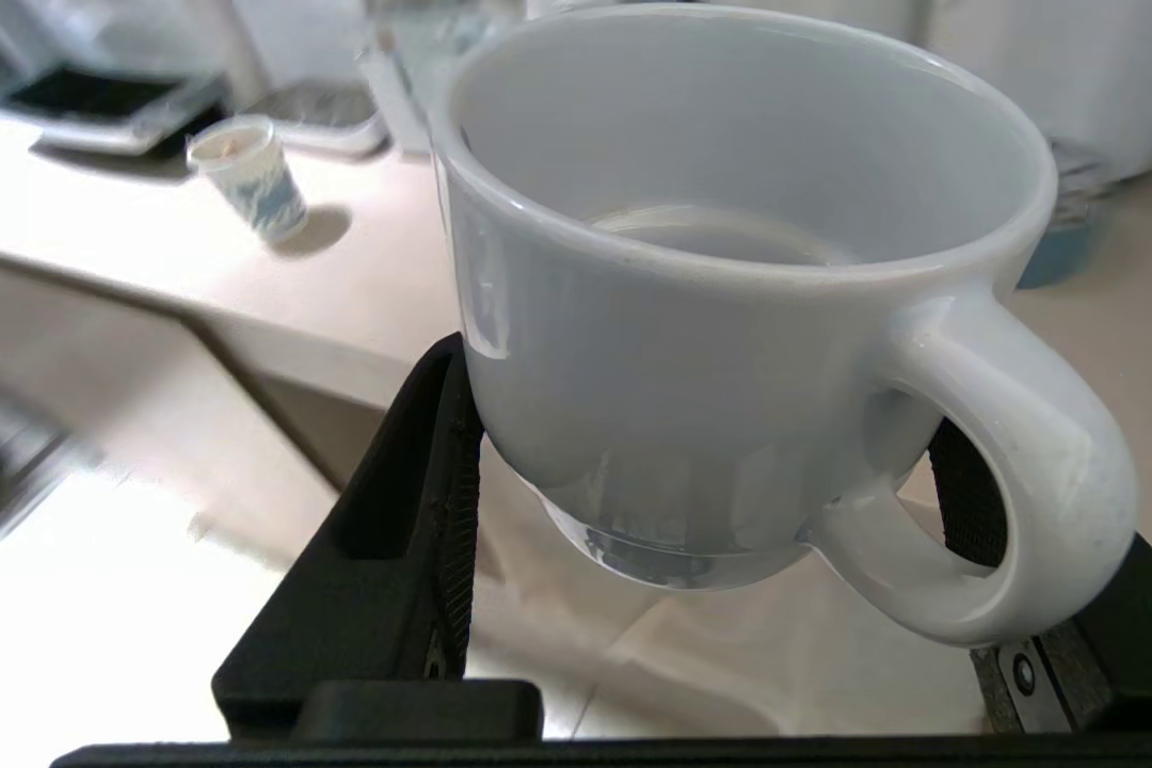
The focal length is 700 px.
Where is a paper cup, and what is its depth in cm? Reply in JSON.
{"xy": [248, 176], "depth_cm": 59.6}
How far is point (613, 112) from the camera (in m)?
0.125
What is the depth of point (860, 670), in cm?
75.3
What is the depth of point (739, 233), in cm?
13.9
